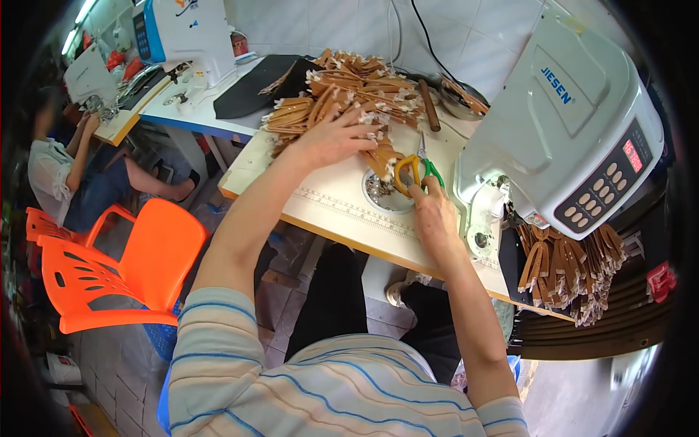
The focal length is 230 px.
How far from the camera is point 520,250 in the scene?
0.352 meters

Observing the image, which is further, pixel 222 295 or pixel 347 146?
pixel 347 146

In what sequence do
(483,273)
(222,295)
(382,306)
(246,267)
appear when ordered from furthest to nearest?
(382,306) > (483,273) > (246,267) > (222,295)

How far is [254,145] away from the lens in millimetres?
415

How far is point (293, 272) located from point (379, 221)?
2.481 ft

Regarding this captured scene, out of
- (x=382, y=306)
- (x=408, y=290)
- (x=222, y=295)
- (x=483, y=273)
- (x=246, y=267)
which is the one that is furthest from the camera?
(x=382, y=306)

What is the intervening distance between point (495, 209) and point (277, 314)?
38.12 inches

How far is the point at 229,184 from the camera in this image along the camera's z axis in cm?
37.5

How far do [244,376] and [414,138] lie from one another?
1.650 feet

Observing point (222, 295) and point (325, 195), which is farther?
point (325, 195)

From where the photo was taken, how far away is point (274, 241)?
1.106 meters

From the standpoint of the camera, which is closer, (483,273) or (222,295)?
(222,295)

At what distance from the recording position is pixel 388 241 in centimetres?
35.6

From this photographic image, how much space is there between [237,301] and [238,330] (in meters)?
0.033

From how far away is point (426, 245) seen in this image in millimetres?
311

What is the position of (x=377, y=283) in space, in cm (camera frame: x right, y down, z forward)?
(16.6, 28.8, 99.8)

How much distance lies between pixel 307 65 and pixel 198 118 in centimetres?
32.7

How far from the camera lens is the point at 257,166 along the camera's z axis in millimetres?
398

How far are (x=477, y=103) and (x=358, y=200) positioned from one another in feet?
1.317

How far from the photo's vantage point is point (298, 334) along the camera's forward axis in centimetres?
49.0

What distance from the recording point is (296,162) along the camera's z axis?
0.322 m

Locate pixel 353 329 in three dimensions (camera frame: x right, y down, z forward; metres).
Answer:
(0.032, 0.272, 0.516)

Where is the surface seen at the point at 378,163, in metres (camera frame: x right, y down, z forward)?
(0.066, -0.101, 0.388)
